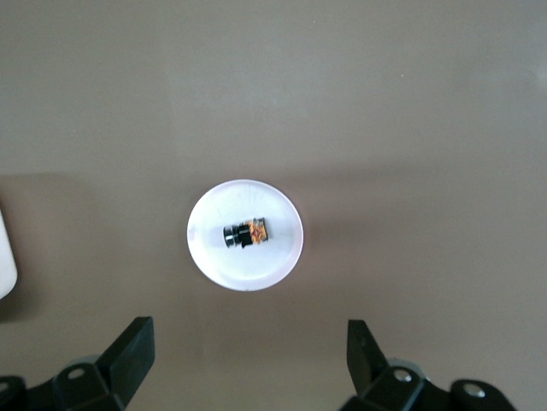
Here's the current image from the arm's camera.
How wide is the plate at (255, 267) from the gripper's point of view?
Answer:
about 18.5 centimeters
